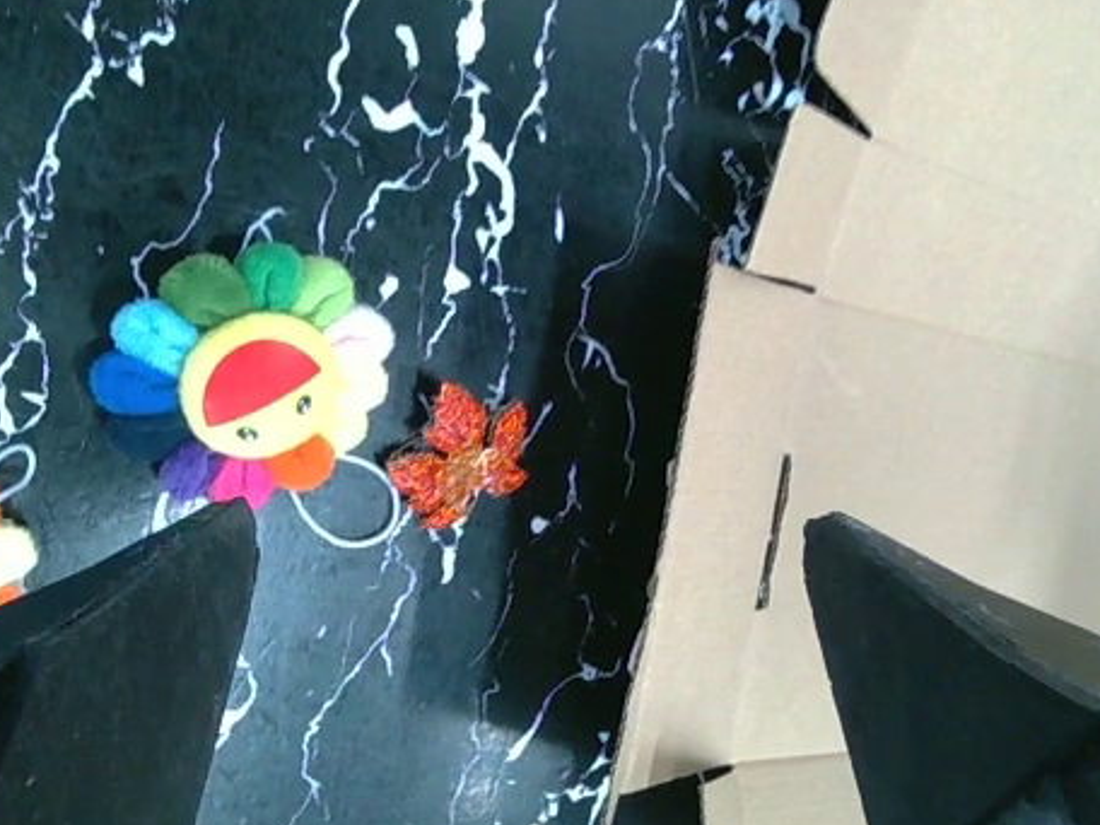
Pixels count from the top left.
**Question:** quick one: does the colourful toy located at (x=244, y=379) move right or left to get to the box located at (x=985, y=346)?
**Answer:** right

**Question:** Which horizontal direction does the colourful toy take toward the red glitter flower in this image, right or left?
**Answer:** right

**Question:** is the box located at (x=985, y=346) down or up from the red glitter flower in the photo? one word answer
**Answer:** up

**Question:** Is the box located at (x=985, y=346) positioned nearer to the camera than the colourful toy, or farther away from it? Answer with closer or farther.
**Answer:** farther

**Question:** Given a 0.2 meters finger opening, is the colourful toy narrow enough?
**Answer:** yes

